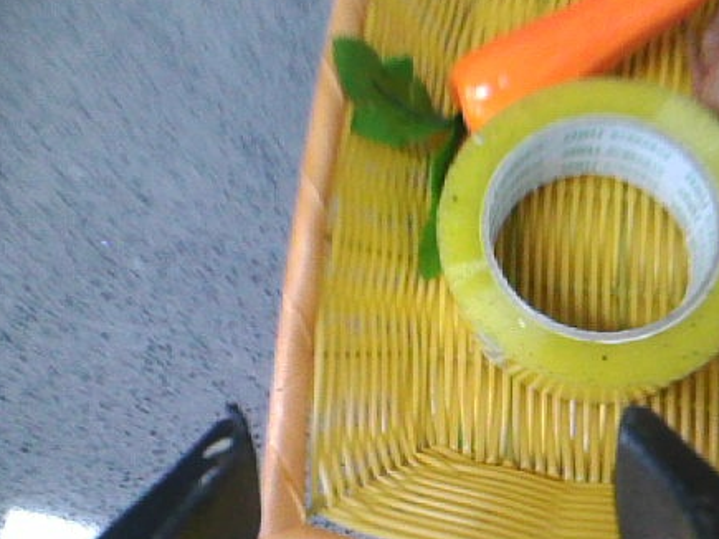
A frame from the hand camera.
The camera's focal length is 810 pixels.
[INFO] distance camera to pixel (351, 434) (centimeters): 27.9
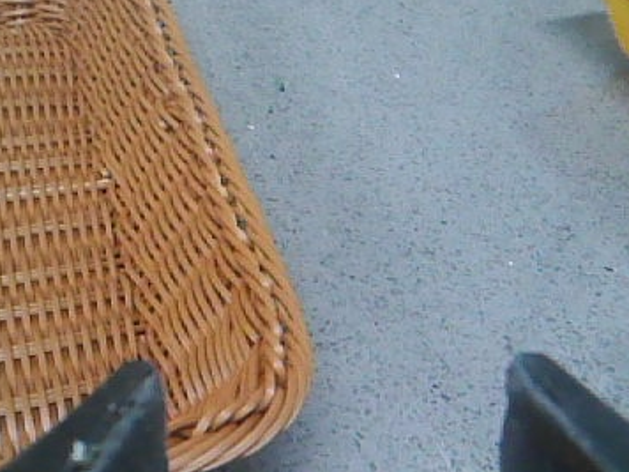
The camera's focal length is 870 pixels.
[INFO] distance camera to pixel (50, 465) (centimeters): 8.1
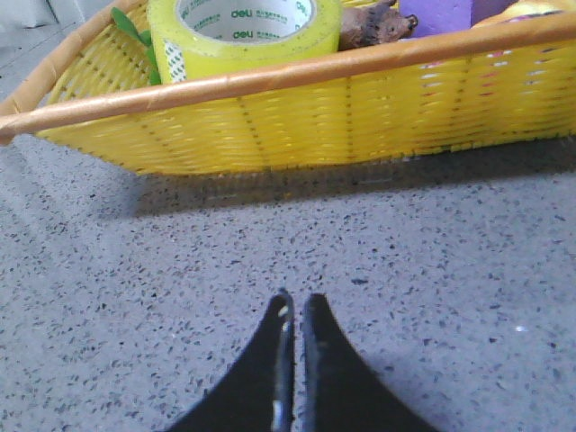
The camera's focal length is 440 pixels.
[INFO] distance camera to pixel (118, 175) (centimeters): 26.8
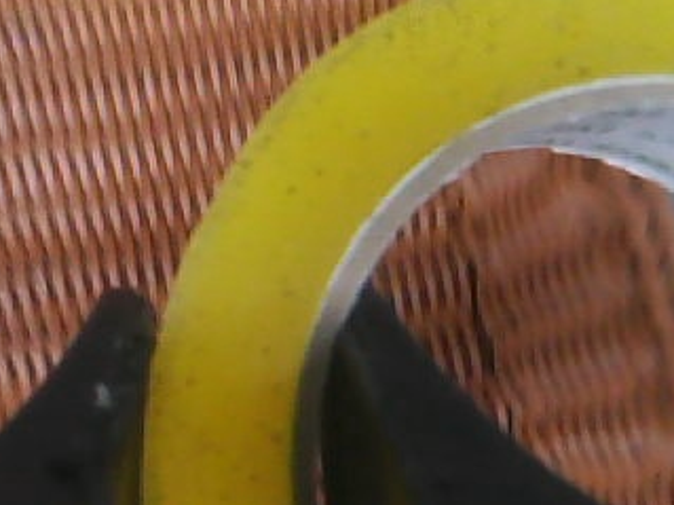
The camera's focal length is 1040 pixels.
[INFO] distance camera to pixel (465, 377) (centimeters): 30.9
